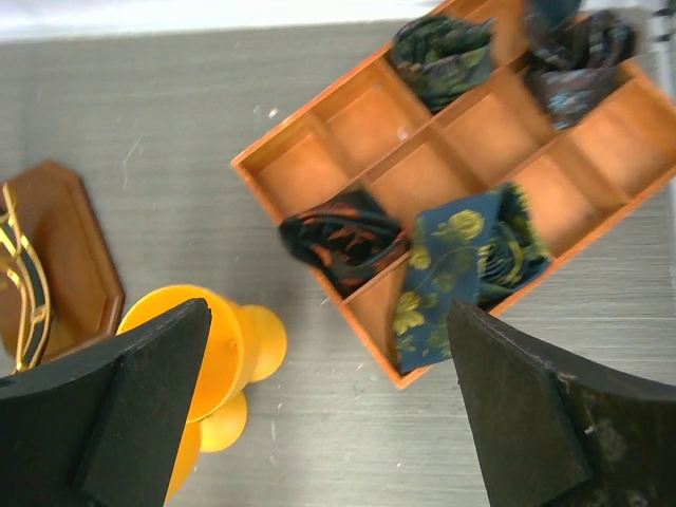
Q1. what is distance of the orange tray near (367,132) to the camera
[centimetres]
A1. 43.2 centimeters

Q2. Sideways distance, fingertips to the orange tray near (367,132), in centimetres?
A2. right 3.8 centimeters

